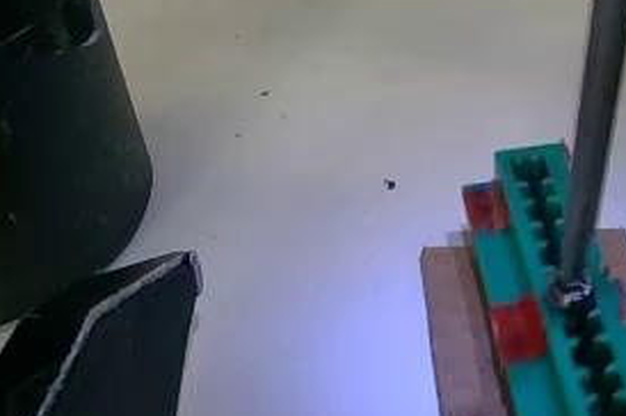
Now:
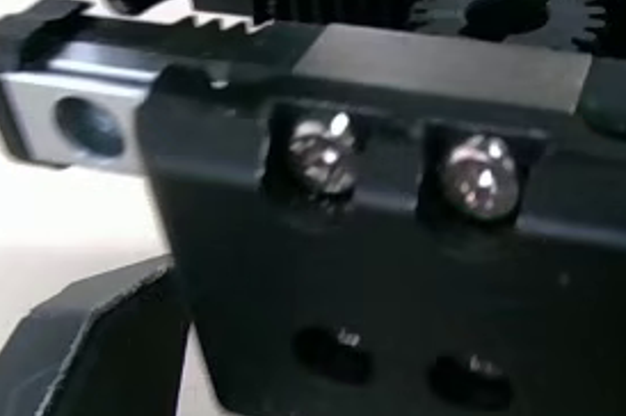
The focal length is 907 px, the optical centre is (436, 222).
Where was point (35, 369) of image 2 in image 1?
on the gripper
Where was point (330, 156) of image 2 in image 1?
out of view
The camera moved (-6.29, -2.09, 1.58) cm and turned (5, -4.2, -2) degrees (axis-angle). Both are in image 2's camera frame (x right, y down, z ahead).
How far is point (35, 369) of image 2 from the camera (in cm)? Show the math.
Same point in image 1: it moves with the camera, so can't triangulate
Depth by eye ≈ 6.9 cm
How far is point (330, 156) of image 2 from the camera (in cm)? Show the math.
Same point in image 1: out of view, so can't triangulate
Depth by eye ≈ 5.6 cm
